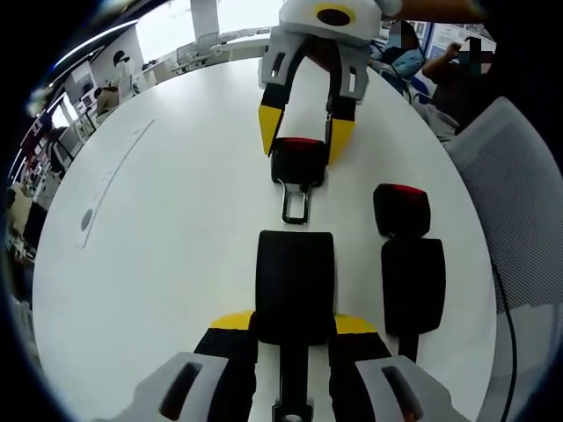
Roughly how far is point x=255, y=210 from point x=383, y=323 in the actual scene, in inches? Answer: Best guess: 5.9 in.
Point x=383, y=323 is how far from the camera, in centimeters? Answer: Maybe 12.4 cm.
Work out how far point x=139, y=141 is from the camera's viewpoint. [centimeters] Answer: It's roughly 23.9 cm from the lens.
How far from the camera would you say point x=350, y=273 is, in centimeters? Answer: Depth: 14.4 cm.
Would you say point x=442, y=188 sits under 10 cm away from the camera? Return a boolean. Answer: False
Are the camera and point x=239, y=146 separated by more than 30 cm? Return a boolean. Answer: False
